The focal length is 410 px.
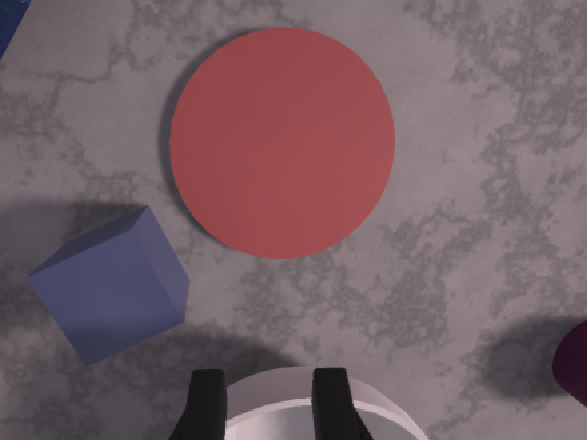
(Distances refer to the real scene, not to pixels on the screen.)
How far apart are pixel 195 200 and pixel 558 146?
6.64 inches

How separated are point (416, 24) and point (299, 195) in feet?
0.28

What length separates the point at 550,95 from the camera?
19.3 centimetres

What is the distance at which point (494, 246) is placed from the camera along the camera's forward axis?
208 millimetres

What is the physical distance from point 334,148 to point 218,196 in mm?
53

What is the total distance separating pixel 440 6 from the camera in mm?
174

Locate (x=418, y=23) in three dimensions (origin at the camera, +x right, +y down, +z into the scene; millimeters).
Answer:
(51, -81, 174)

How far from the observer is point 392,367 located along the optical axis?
0.21m

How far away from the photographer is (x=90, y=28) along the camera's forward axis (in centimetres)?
15.1

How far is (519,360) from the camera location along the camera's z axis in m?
0.23

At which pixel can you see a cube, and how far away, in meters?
(114, 286), 0.138 meters

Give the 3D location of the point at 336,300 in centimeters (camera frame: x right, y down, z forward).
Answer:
(2.0, 3.9, 20.0)

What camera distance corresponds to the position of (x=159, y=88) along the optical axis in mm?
161

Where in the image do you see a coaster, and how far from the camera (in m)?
(282, 143), 0.171 m

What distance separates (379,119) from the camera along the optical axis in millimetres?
177
